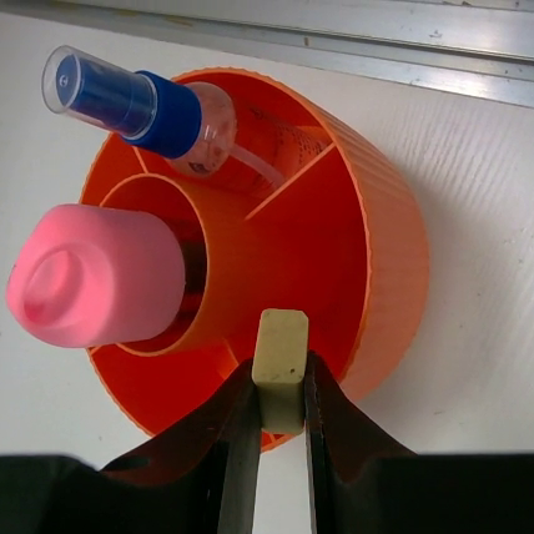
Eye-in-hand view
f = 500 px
depth to the orange tub: 22.8 centimetres
the pink-capped cylinder width: 4.7 centimetres
the pink-capped cylinder depth: 13.2 centimetres
distance from the orange tub at <331, 248> to the pink-capped cylinder at <97, 275>: 11.9 centimetres
